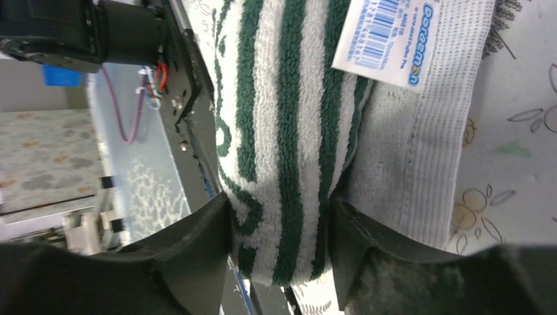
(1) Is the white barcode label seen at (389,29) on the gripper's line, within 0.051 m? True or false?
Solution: False.
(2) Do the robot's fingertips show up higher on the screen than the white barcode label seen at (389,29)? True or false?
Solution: False.
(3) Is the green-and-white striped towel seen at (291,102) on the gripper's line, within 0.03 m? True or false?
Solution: False.
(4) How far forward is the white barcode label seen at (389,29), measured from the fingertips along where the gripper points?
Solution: 22 mm.
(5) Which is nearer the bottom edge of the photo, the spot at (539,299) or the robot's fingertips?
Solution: The spot at (539,299).
